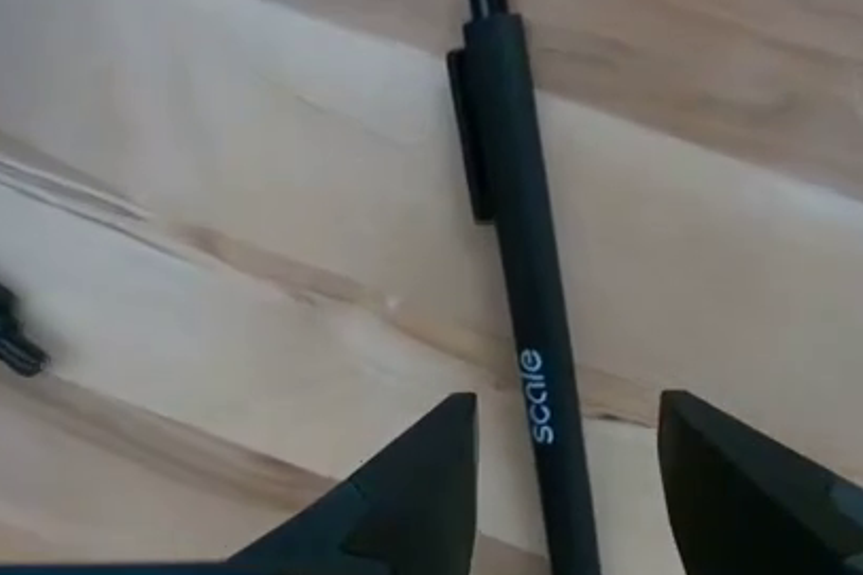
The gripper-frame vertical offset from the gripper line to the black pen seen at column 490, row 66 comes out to 5.2 cm up.
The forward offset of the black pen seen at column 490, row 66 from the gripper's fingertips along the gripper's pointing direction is 2.5 cm.
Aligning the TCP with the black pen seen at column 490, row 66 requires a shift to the left.
